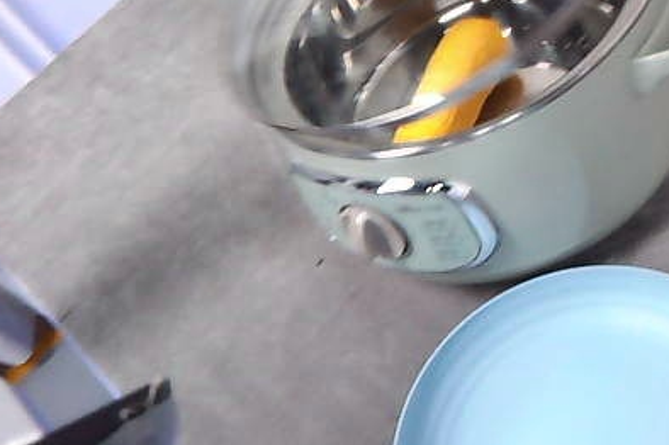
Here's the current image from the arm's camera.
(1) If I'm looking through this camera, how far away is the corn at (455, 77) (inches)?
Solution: 17.9 inches
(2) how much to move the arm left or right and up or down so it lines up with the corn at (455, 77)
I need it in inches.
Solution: 0.2 inches to the right, then 0.2 inches up
